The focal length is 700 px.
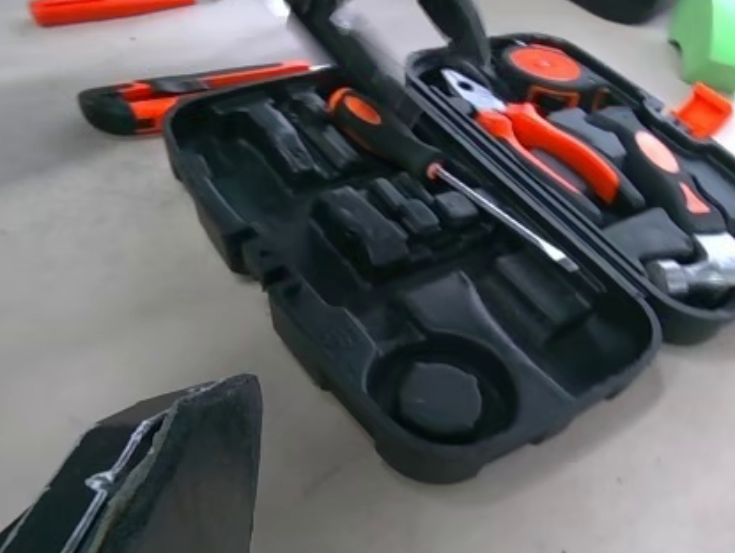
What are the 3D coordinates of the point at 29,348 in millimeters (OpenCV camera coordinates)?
(-132, 29, 283)

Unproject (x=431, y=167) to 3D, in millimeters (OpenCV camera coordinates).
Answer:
(33, -55, 361)

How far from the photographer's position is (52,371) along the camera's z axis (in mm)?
276

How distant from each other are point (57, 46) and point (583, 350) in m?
0.352

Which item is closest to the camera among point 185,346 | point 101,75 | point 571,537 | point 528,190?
point 571,537

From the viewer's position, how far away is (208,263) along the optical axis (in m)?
0.323

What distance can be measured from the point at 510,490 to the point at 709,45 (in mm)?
371

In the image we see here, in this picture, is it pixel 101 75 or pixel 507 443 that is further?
pixel 101 75

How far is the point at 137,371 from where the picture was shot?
279 millimetres

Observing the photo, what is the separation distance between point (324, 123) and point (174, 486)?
33.4 cm

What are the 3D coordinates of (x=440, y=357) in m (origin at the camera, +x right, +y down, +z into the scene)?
(0.030, 0.033, 0.279)

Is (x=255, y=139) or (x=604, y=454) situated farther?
(x=255, y=139)

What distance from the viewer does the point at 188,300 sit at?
306mm

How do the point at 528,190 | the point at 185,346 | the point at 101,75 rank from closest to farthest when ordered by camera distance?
the point at 185,346
the point at 528,190
the point at 101,75

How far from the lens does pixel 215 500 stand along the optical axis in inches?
3.15

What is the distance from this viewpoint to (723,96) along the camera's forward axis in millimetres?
480

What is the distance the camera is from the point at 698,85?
0.458 m

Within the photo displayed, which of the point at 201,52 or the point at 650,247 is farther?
the point at 201,52

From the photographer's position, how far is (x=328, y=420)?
0.882 feet

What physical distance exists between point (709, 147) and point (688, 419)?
180 millimetres

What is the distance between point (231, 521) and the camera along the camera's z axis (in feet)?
0.281

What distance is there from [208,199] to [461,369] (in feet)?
0.451

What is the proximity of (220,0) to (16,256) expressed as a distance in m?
0.258
